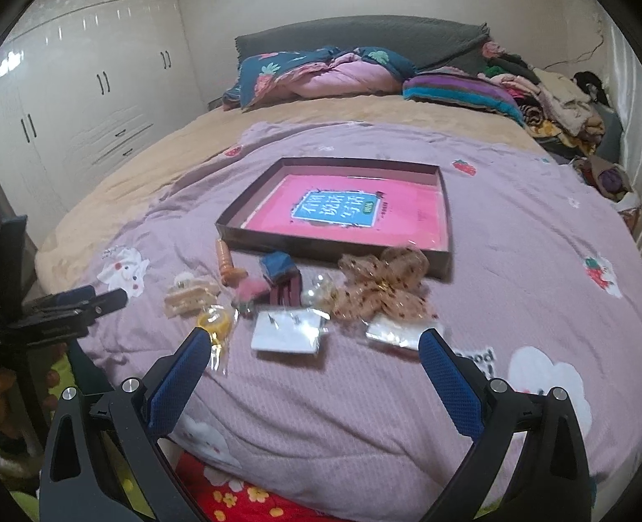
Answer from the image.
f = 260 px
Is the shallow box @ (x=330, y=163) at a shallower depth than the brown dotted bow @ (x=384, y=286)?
No
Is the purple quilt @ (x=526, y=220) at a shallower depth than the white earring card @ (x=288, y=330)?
No
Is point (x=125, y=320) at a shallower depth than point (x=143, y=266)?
Yes
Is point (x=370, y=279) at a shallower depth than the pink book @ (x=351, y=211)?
Yes
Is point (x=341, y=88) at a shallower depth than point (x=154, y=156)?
No
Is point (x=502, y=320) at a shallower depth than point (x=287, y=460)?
No
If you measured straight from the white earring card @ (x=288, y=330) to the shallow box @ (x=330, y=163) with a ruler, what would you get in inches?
Approx. 13.6 inches
